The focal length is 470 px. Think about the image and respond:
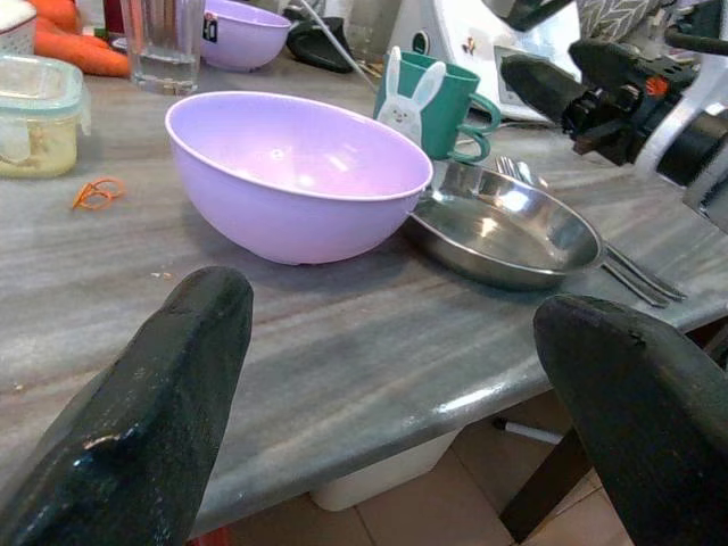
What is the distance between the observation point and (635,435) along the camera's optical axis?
0.07 m

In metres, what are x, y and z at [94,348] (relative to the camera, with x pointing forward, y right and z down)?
(0.189, -0.111, 0.031)

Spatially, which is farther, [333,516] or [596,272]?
[333,516]

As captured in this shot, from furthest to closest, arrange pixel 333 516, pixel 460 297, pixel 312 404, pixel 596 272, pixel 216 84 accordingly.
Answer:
pixel 333 516 → pixel 216 84 → pixel 596 272 → pixel 460 297 → pixel 312 404

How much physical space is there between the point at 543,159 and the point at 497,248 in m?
0.31

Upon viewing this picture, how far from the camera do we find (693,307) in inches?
13.87

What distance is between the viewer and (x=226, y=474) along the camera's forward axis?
160 mm

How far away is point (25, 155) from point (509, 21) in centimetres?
66.3

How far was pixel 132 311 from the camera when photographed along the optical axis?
21.1cm

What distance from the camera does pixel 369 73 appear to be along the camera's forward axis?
76.5 centimetres

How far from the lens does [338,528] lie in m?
0.89

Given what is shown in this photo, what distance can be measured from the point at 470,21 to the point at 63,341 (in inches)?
25.97

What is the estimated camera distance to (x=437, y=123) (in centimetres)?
38.3

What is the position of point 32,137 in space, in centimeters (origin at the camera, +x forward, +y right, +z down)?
(26.1, -18.8, -7.7)

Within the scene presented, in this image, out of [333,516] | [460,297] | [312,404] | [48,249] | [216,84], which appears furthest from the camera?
[333,516]

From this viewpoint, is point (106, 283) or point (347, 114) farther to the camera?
point (347, 114)

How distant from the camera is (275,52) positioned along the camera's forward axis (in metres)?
0.59

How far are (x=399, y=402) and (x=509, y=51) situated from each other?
646 mm

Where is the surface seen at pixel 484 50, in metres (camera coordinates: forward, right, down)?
(0.662, 0.166, -0.318)

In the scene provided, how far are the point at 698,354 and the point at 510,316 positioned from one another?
0.21 m

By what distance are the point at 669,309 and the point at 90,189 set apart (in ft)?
1.31

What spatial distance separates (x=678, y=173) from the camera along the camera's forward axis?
28.6 centimetres

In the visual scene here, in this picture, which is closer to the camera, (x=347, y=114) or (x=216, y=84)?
(x=347, y=114)
